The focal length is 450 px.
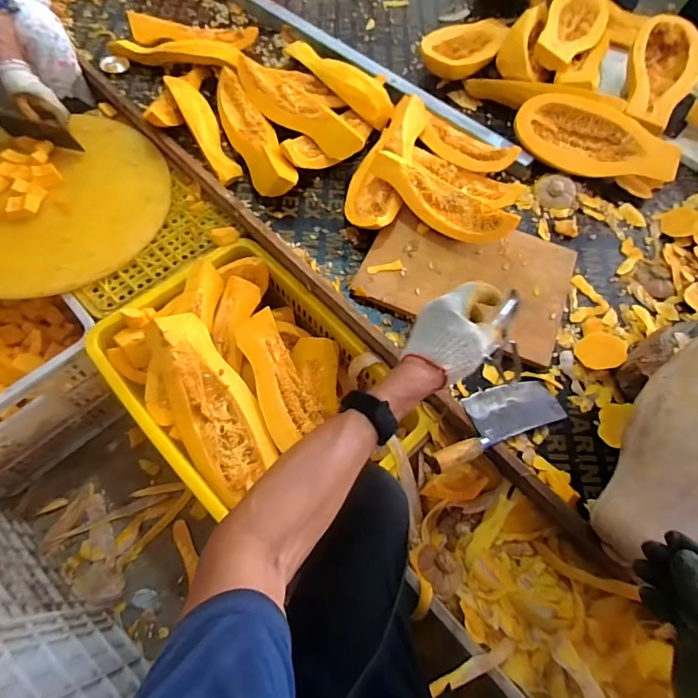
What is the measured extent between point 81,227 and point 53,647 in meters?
0.703

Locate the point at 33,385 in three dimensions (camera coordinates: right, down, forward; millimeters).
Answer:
(-553, 65, 795)

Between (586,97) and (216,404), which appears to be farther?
(586,97)

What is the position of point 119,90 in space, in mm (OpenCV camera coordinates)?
(-519, -585, 1024)

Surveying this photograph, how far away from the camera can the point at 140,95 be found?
1024 mm

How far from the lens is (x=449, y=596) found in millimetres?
690

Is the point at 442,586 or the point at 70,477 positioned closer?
the point at 442,586

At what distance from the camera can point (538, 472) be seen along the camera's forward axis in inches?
28.34

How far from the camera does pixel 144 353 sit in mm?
797

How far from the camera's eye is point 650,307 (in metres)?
0.878

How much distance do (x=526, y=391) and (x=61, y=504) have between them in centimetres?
93.2

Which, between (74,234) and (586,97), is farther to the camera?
(586,97)

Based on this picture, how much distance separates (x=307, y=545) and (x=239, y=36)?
120.5cm

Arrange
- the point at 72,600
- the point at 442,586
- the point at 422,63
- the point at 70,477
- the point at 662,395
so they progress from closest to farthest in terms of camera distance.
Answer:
the point at 662,395 < the point at 442,586 < the point at 72,600 < the point at 70,477 < the point at 422,63

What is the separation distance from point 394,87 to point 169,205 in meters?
0.572

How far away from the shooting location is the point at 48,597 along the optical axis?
74.5 centimetres

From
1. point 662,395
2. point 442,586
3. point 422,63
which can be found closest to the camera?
point 662,395

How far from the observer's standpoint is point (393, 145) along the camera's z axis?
93.6 centimetres

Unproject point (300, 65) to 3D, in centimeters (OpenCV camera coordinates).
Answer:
(-11.9, -69.3, 110.6)

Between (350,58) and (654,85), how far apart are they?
2.329ft

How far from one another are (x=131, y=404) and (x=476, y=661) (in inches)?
24.96

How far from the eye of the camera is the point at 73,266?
0.843 m

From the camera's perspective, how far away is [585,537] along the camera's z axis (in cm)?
67.2
